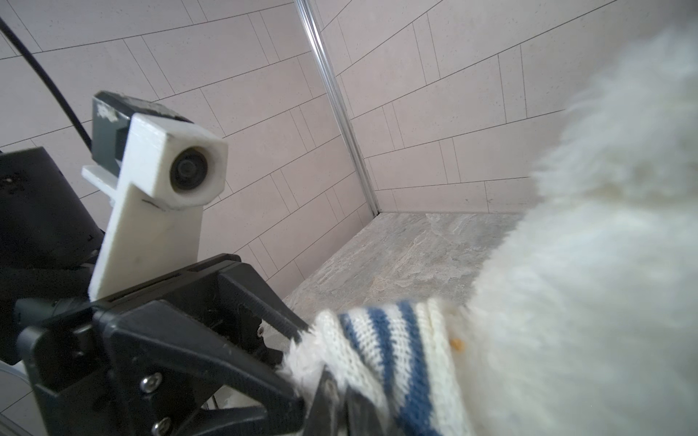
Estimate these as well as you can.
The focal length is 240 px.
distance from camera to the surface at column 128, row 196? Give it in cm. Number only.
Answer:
10.1
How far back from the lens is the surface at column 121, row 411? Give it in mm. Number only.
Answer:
103
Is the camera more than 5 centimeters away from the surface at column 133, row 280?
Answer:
yes
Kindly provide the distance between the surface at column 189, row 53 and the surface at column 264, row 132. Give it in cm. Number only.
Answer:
23.2
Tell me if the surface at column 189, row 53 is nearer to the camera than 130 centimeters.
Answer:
yes
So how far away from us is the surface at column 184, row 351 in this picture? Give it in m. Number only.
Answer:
0.092
